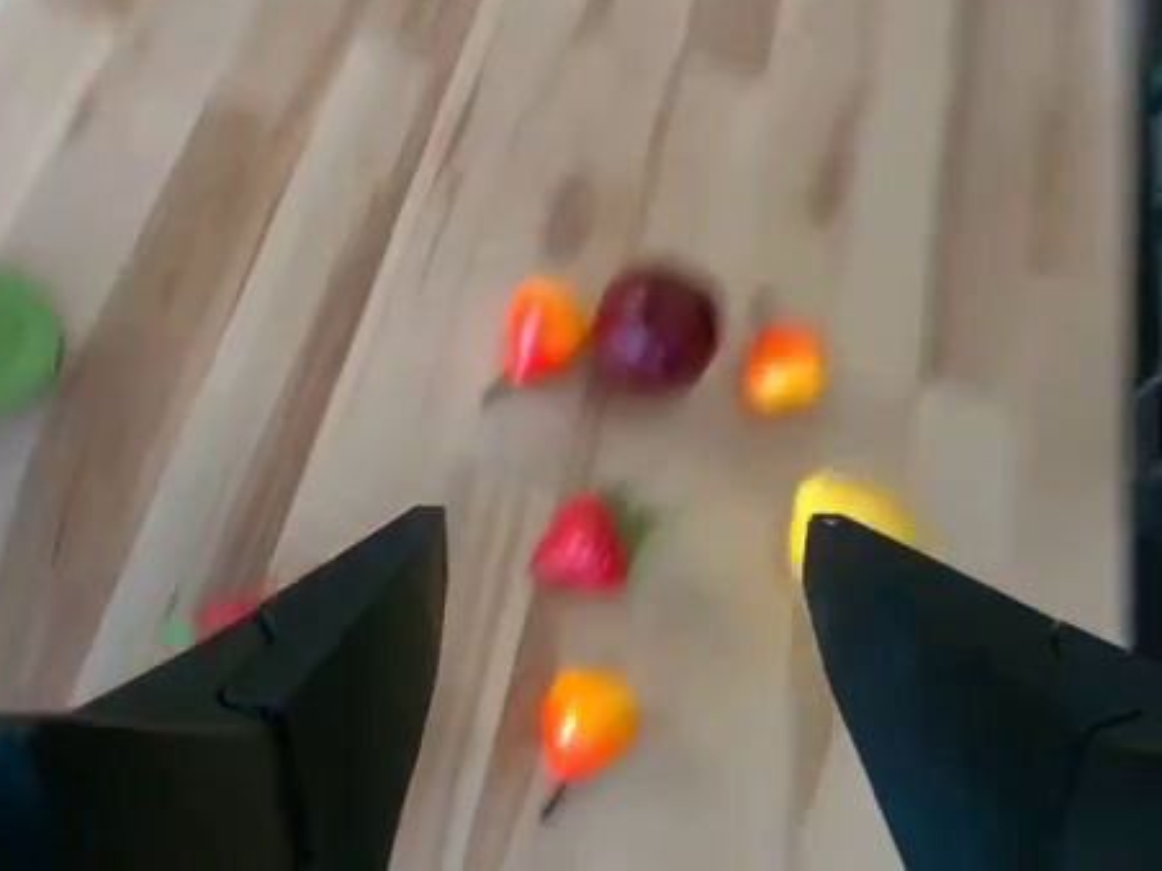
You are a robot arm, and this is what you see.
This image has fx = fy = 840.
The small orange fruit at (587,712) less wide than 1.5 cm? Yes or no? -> No
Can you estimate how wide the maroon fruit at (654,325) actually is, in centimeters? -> About 4.4 cm
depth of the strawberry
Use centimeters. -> About 26.9 cm
